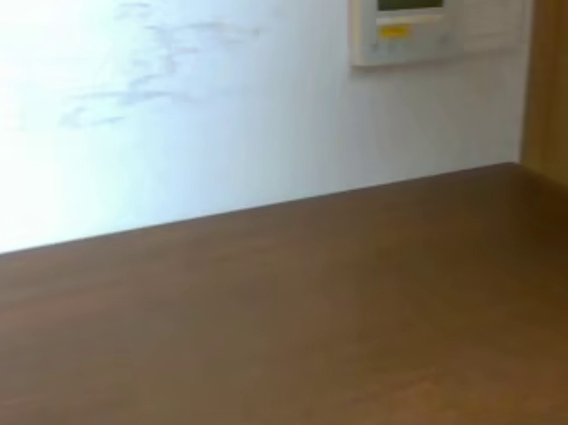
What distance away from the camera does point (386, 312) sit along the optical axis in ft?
1.50

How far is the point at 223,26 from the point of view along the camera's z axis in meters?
0.59

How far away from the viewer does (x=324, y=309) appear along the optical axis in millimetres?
467

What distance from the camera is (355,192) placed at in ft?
2.28

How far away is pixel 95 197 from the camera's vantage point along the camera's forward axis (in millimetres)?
611

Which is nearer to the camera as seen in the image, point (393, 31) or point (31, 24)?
point (31, 24)

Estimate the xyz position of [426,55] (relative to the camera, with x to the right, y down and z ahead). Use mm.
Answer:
(162, -176, 668)

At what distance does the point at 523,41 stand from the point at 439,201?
0.23 metres

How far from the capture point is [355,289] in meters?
0.49

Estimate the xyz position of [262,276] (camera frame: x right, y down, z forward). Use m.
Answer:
(-0.018, 0.057, 0.525)

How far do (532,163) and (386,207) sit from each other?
0.23 metres

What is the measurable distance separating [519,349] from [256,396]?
0.615 ft

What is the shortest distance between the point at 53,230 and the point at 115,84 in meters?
0.16

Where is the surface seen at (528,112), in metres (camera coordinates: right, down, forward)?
(0.313, -0.128, 0.738)

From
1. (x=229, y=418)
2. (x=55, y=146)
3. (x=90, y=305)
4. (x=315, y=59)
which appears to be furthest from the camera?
(x=315, y=59)

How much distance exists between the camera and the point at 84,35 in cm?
55.7

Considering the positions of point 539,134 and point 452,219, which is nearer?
point 452,219

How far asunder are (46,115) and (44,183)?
0.07m

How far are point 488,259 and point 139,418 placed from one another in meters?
0.33

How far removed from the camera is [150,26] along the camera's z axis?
1.876 ft

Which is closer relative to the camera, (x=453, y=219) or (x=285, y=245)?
(x=285, y=245)

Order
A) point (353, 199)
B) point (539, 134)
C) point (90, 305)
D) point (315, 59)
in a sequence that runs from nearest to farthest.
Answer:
point (90, 305) < point (315, 59) < point (353, 199) < point (539, 134)

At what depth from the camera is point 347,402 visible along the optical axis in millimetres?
365
